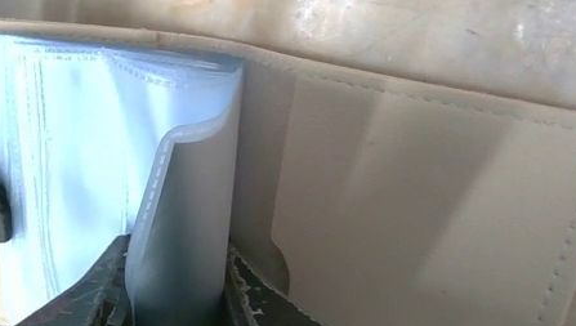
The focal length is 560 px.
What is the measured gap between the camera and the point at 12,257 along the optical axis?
15.5cm

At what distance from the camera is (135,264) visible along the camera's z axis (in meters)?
0.100

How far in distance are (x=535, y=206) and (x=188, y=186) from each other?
0.063m

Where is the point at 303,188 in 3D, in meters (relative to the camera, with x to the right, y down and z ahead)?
(0.003, 0.006, 0.135)

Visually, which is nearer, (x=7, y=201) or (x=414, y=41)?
(x=414, y=41)

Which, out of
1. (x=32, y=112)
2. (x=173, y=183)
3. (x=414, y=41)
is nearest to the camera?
(x=173, y=183)

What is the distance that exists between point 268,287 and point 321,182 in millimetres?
37

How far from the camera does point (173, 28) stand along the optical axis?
14.7 cm

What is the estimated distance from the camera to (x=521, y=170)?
0.361ft

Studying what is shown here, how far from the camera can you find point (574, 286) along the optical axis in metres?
0.109

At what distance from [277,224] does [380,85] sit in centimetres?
4.4

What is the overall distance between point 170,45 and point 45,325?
0.289 ft

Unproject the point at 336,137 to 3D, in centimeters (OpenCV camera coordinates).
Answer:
(1.0, -0.6, 12.8)

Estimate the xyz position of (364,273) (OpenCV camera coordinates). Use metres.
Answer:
(0.017, 0.025, 0.132)

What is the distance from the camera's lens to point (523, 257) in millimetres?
113

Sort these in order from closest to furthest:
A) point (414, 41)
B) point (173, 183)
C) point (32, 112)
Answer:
point (173, 183) → point (414, 41) → point (32, 112)

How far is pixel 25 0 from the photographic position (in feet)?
0.584

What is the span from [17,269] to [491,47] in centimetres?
13.7

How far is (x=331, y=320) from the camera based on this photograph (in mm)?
139

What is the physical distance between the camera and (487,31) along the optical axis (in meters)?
0.108

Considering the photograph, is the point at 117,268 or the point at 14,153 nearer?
the point at 117,268
